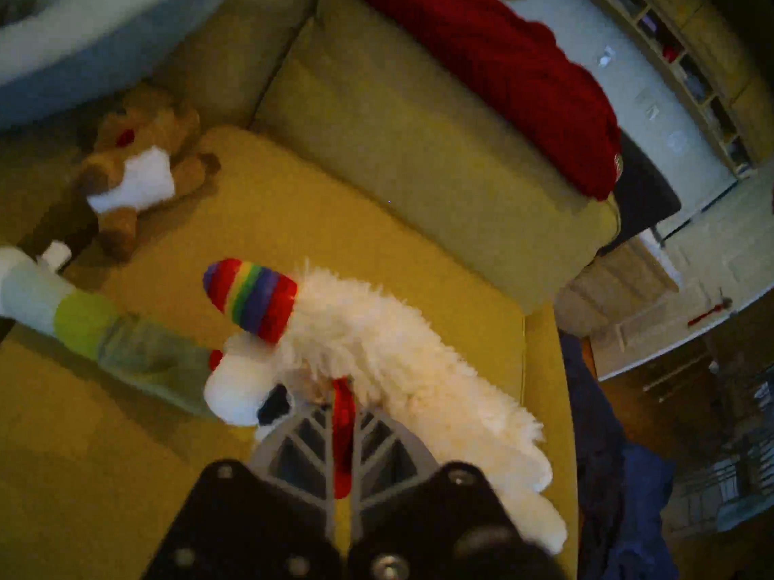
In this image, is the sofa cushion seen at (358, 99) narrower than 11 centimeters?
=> No.
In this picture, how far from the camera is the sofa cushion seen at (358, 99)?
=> Approx. 455 millimeters.
